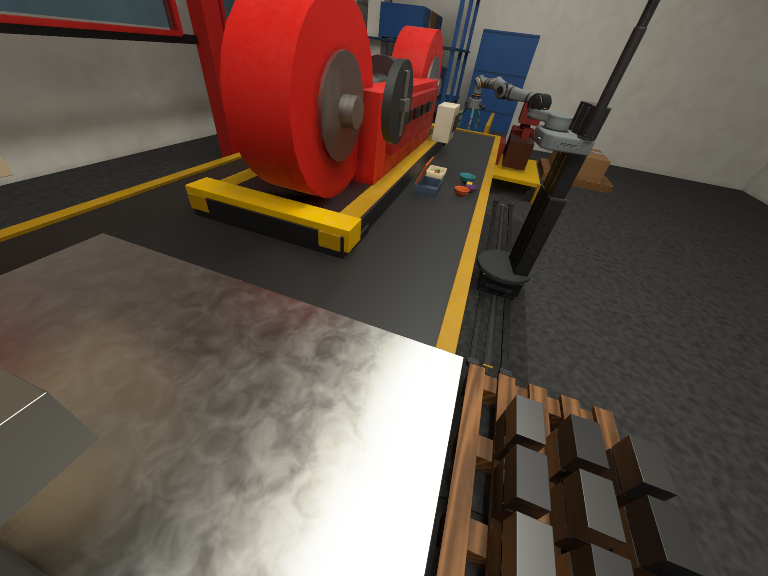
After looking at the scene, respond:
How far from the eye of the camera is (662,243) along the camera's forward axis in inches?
142.32

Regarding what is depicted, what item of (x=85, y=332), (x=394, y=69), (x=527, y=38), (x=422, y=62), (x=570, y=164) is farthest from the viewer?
(x=527, y=38)

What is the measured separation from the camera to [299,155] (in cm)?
104.9

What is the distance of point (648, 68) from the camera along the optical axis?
216.53 inches

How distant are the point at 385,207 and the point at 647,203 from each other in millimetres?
5363

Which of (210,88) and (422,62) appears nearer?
(422,62)

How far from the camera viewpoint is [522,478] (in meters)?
1.009

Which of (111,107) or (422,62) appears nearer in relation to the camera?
(422,62)

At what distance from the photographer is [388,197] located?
156.7 cm

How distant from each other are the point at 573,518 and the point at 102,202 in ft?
7.378

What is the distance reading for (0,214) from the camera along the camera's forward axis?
258.7 centimetres

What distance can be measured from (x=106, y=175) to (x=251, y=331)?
13.730ft

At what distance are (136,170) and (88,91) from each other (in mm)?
927

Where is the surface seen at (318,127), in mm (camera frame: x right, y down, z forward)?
(-245, -600, 1100)

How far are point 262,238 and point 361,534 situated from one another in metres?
1.107

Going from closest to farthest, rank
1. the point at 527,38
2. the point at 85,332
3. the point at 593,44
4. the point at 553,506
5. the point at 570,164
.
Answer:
the point at 85,332 → the point at 553,506 → the point at 570,164 → the point at 527,38 → the point at 593,44

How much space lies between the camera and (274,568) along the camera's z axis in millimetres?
409

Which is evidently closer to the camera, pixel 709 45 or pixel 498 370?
pixel 498 370

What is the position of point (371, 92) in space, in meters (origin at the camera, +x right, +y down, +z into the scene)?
(-0.056, -0.880, 1.325)

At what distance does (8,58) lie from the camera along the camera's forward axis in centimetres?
278.3

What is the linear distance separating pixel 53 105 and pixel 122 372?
4.478m

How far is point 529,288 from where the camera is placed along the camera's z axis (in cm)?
258.9

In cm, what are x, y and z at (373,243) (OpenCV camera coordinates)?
(-4.7, -19.9, 131.8)
